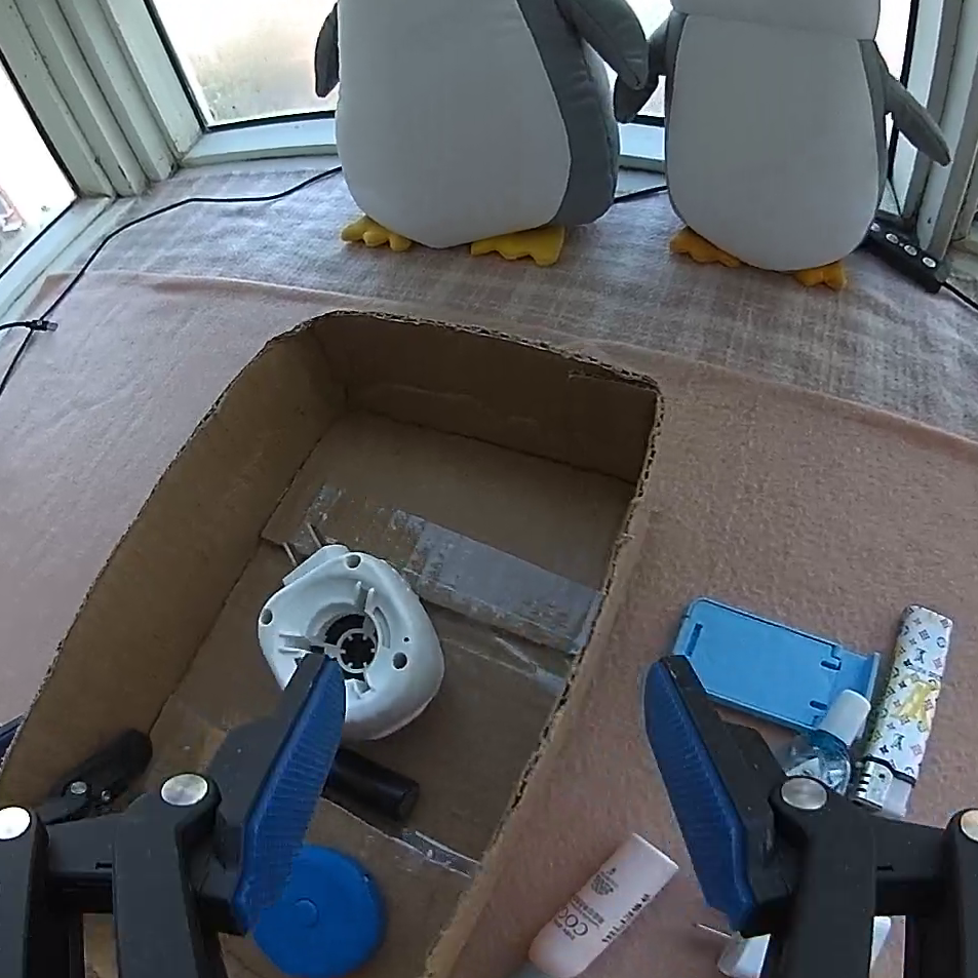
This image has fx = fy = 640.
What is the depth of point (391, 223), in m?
0.366
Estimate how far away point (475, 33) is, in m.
0.254
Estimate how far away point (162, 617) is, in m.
0.234
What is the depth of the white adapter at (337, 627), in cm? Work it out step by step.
Real size ≈ 6.1 cm
Opposite edges: (287, 577), (421, 711)
Size in pixels = √((421 - 287)² + (711 - 577)²) = 190 px
Depth = focal length · real size / size in pixels = 640 · 6.1 / 190 = 20.5 cm
